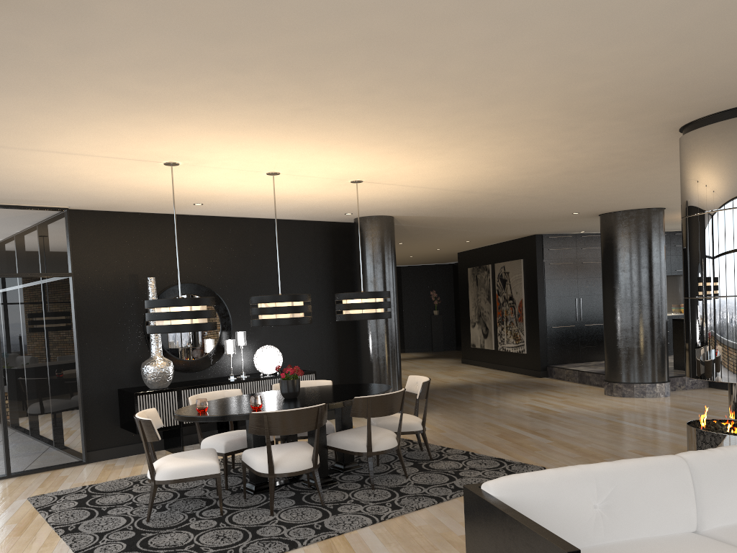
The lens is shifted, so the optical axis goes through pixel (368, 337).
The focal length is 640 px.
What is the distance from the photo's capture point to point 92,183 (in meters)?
5.58

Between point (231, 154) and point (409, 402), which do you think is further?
point (409, 402)

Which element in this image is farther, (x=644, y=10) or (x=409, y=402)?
(x=409, y=402)

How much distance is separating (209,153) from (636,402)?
6.91m

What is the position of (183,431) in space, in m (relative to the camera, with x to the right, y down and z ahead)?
(-2.20, 1.12, 7.53)

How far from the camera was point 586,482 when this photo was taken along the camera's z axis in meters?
2.70

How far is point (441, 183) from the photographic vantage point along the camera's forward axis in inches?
251

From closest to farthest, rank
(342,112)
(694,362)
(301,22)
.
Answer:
(301,22), (342,112), (694,362)

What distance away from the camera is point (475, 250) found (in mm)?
14631

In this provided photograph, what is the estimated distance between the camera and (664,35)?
2967 millimetres

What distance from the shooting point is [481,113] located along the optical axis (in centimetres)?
406

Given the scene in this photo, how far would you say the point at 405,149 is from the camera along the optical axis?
16.1ft

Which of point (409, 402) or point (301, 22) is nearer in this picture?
point (301, 22)

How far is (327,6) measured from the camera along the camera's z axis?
2507 mm

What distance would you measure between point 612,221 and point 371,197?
14.0 feet

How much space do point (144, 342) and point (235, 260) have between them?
152 cm

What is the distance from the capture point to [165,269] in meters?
7.38

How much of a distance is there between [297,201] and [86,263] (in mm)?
2379

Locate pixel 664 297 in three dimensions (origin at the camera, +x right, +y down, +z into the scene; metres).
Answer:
(4.30, -0.59, 9.22)

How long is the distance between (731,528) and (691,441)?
82.6 inches

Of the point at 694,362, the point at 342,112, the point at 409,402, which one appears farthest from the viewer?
the point at 409,402

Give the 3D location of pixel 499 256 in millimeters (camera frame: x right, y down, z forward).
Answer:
(2779, -1716, 13517)

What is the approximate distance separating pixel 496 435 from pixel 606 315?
349 centimetres
